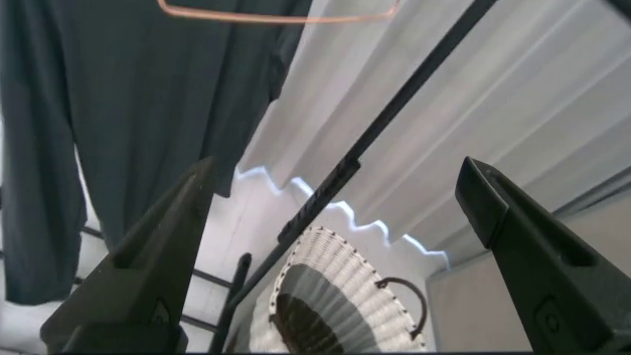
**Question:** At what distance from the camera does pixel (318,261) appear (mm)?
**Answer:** 905 millimetres.

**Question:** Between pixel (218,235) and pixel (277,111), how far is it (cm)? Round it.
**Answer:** 50 centimetres.

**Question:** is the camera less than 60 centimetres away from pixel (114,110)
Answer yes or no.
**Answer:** Yes.

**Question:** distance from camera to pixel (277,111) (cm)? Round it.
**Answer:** 116 centimetres.

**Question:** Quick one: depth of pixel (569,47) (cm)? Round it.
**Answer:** 94 centimetres.

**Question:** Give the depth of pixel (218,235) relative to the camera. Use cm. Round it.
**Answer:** 117 centimetres.

